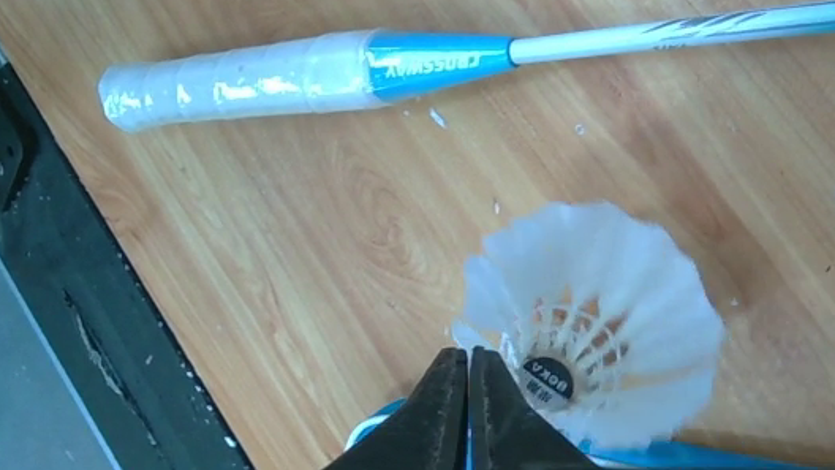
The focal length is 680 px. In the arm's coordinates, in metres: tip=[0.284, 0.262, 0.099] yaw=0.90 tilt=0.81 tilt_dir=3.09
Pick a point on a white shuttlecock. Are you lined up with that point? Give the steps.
White shuttlecock: pixel (590, 306)
Going straight down, the gripper lands at: (590, 284)
Error right in the image ~ 0.025 m
Error up in the image ~ 0.012 m, ignoring height (the point only appears below the landing spot because of the viewpoint)
Image right, in the arm's axes = (cos(yaw), sin(yaw)) = (cos(0.90), sin(0.90)) = (0.622, 0.783)
Image up, in the arm's axes = (-sin(yaw), cos(yaw)) = (-0.783, 0.622)
Move = error right * image right + error up * image up = 0.025 * (0.622, 0.783) + 0.012 * (-0.783, 0.622) = (0.006, 0.027) m
Goal = tip + move = (0.284, 0.262) + (0.006, 0.027) = (0.290, 0.289) m
Distance to move = sqrt(0.006**2 + 0.027**2) = 0.028 m
Lined up (within 0.02 m)? 0.028 >= 0.02, so no
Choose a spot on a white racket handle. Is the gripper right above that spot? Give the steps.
White racket handle: pixel (306, 75)
Going straight down, the gripper lands at: (590, 284)
Error right in the image ~ -0.093 m
Error up in the image ~ 0.068 m
Image right, in the arm's axes = (cos(yaw), sin(yaw)) = (cos(0.90), sin(0.90)) = (0.622, 0.783)
Image up, in the arm's axes = (-sin(yaw), cos(yaw)) = (-0.783, 0.622)
Move = error right * image right + error up * image up = -0.093 * (0.622, 0.783) + 0.068 * (-0.783, 0.622) = (-0.111, -0.031) m
Goal = tip + move = (0.284, 0.262) + (-0.111, -0.031) = (0.173, 0.231) m
Distance to move = sqrt((-0.111)**2 + (-0.031)**2) = 0.115 m
Lined up (within 0.02 m)? 0.115 >= 0.02, so no
